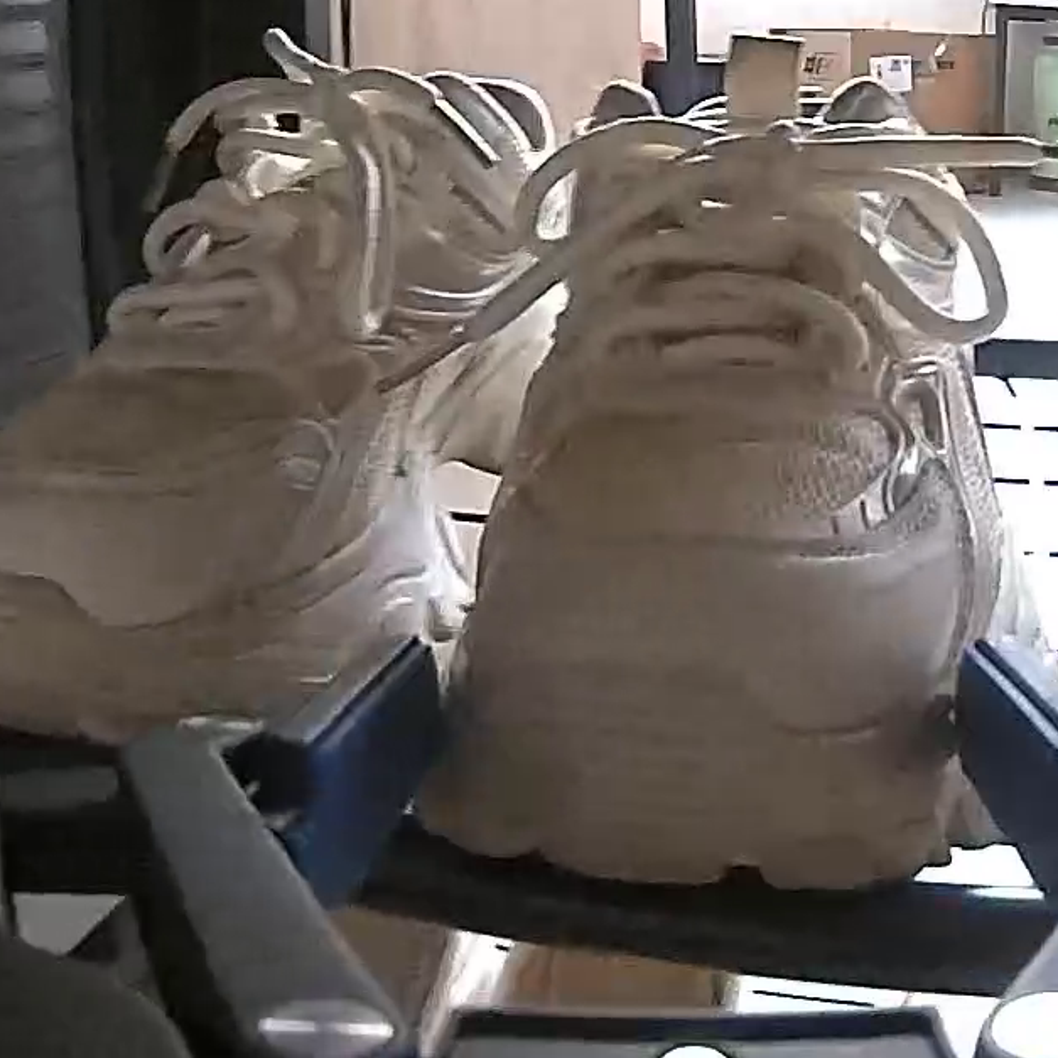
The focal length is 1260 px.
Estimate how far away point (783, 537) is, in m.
0.131
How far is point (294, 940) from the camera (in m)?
0.064
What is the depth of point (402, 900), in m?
0.146
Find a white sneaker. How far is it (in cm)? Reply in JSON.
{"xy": [743, 554], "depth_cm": 13.1}
